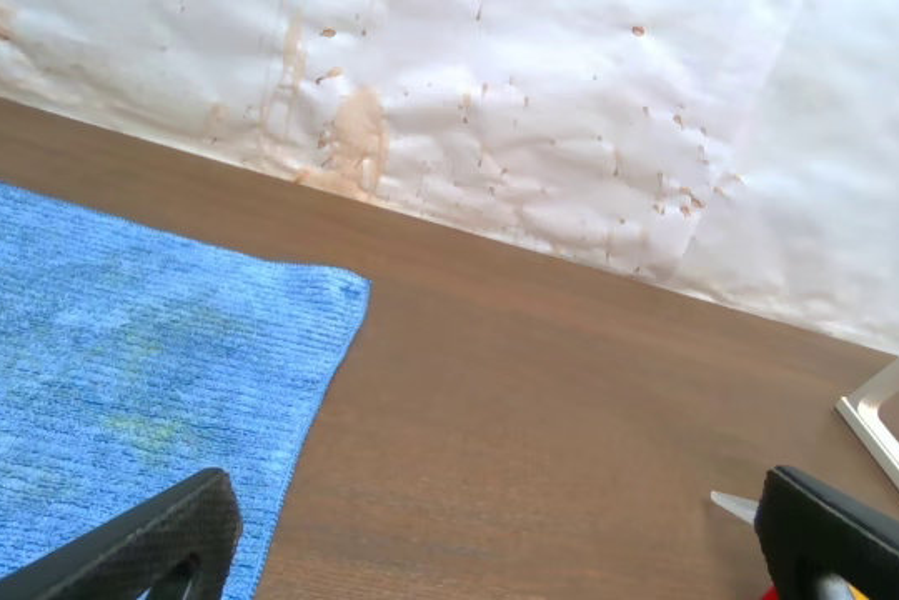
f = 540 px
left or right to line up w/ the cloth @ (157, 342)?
Left

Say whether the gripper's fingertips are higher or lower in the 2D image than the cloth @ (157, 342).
Lower

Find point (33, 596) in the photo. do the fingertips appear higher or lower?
Higher

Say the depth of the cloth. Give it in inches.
13.2 inches

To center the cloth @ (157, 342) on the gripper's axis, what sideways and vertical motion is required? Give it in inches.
Left by 8.6 inches, down by 3.8 inches

